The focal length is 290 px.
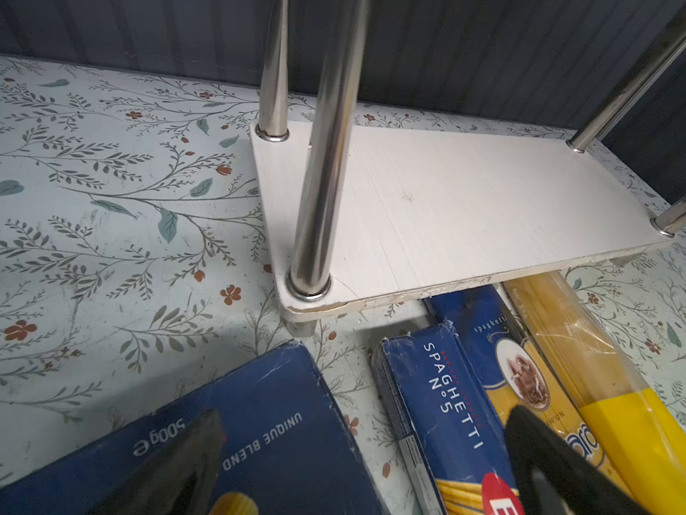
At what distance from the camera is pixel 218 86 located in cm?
42.7

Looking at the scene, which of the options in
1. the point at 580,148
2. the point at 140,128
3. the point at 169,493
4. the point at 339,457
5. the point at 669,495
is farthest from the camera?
the point at 580,148

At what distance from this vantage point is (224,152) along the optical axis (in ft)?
1.14

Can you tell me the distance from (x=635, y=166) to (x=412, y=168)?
0.72 m

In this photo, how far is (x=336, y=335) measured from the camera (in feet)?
0.81

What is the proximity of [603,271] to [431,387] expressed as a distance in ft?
1.16

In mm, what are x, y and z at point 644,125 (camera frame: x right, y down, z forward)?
(704, -288, 619)

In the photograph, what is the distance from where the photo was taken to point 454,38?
0.49 meters

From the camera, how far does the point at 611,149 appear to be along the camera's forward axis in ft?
2.24

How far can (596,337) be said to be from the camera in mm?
252

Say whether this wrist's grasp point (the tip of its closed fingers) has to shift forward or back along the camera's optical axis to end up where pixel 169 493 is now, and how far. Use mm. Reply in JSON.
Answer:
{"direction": "back", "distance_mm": 22}

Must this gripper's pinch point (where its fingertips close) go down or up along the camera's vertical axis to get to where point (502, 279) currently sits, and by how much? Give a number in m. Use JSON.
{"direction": "up", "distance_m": 0.033}

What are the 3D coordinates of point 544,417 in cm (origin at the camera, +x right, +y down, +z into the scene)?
(15.7, 11.6, 21.2)

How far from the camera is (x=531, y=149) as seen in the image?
0.38 m

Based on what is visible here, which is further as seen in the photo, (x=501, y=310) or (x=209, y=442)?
(x=501, y=310)

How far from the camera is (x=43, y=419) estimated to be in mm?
182

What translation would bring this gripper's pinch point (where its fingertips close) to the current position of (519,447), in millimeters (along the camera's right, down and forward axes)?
(47, 3, -11)

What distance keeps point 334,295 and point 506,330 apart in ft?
0.55

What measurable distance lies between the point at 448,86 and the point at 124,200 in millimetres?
557

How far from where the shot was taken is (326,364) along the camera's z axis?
0.755 feet

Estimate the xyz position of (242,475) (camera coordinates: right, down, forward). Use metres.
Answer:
(-0.042, 0.086, 0.125)

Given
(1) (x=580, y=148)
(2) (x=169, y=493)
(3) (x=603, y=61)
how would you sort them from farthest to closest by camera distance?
(3) (x=603, y=61), (1) (x=580, y=148), (2) (x=169, y=493)

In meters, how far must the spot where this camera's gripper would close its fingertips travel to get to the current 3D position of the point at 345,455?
0.05

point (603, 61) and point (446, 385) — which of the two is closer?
point (446, 385)

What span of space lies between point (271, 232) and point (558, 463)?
0.621 feet

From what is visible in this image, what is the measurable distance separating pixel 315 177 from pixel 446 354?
0.16 metres

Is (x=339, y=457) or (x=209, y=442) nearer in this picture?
(x=209, y=442)
